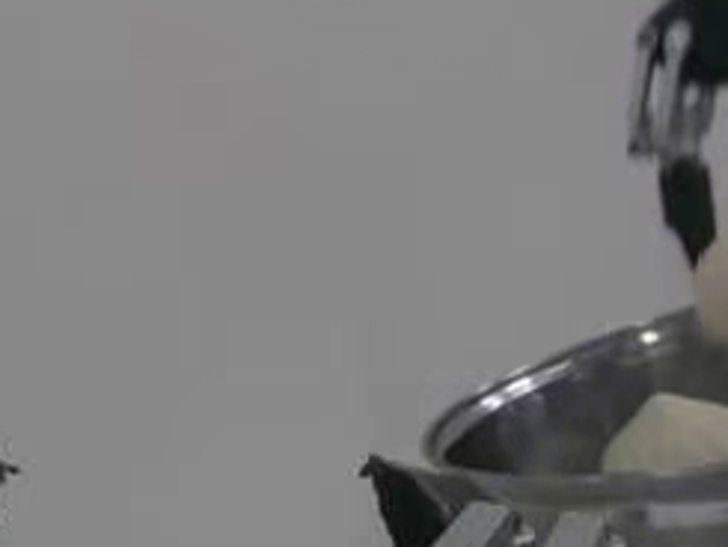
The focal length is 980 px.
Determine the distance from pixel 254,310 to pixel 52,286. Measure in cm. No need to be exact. Looks like 15 centimetres.
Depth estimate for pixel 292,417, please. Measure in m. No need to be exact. Roughly 0.72 metres.
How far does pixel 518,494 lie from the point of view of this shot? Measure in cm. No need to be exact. Its depth is about 33 centimetres.
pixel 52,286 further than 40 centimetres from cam yes
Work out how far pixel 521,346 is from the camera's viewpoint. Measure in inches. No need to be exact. Estimated at 30 inches.
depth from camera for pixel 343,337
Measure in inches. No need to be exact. I'd estimate 29 inches.
